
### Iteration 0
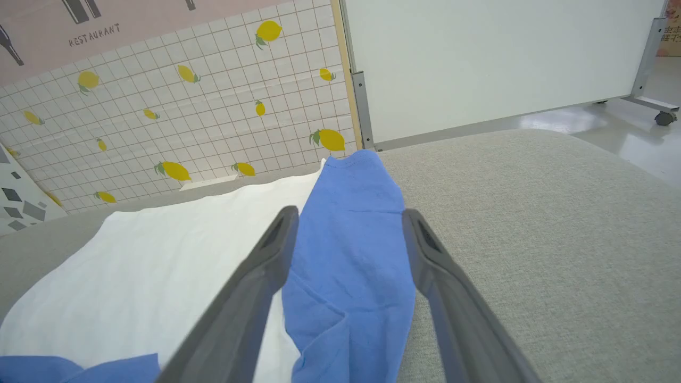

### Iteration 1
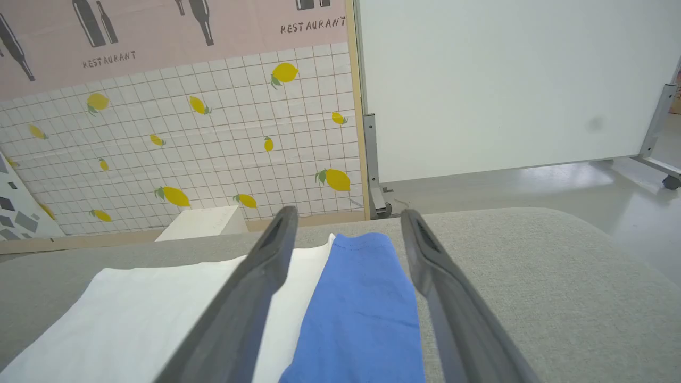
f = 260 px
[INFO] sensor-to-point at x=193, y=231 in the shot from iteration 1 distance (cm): 85.1
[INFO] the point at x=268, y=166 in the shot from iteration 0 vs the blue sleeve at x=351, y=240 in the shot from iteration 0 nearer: blue sleeve at x=351, y=240 in the shot from iteration 0
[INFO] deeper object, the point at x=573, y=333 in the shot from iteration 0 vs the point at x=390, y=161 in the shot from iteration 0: point at x=390, y=161 in the shot from iteration 0
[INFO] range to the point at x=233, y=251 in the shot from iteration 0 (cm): 26.5
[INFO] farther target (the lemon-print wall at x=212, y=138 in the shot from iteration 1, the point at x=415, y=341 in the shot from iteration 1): lemon-print wall at x=212, y=138 in the shot from iteration 1
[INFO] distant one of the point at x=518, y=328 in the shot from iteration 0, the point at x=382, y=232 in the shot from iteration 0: point at x=382, y=232 in the shot from iteration 0
